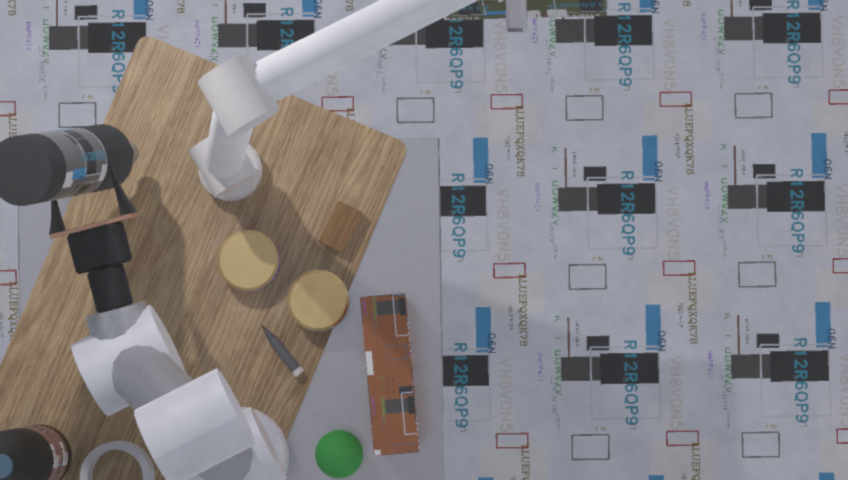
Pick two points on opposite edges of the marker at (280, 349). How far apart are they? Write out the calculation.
Real size ≈ 8.5 cm
Opposite edges: (262, 325), (299, 373)
Size in pixels = sqrt((299 - 262)^2 + (373 - 325)^2) = 61 px
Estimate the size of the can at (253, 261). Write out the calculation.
Real size ≈ 8.6 cm
Opposite edges: (217, 261), (279, 261)
Size in pixels = 279 - 217 = 62 px
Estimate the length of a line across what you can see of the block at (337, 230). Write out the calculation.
Real size ≈ 6.1 cm
Opposite edges: (330, 246), (350, 206)
Size in pixels = sqrt((350 - 330)^2 + (246 - 206)^2) = 45 px
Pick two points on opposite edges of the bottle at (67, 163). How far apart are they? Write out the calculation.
Real size ≈ 8.5 cm
Opposite edges: (63, 129), (72, 196)
Size in pixels = sqrt((72 - 63)^2 + (196 - 129)^2) = 68 px
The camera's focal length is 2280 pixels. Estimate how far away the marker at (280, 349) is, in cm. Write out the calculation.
Depth = focal length * real size / size in pixels = 2280 * 8.5 / 61 = 317.7 cm
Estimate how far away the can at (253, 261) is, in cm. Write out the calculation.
Depth = focal length * real size / size in pixels = 2280 * 8.6 / 62 = 316.3 cm
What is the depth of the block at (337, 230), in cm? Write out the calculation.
Depth = focal length * real size / size in pixels = 2280 * 6.1 / 45 = 309.1 cm
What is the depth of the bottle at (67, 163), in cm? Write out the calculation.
Depth = focal length * real size / size in pixels = 2280 * 8.5 / 68 = 285.0 cm
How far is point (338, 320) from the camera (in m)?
3.153
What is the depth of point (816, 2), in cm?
387.1
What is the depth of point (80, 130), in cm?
295.8
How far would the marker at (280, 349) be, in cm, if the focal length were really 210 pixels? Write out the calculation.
Depth = focal length * real size / size in pixels = 210 * 8.5 / 61 = 29.3 cm
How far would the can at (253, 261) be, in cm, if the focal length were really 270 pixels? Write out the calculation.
Depth = focal length * real size / size in pixels = 270 * 8.6 / 62 = 37.5 cm
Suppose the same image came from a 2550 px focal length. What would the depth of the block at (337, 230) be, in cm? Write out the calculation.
Depth = focal length * real size / size in pixels = 2550 * 6.1 / 45 = 345.7 cm
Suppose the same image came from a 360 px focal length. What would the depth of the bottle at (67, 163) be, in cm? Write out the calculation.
Depth = focal length * real size / size in pixels = 360 * 8.5 / 68 = 45.0 cm
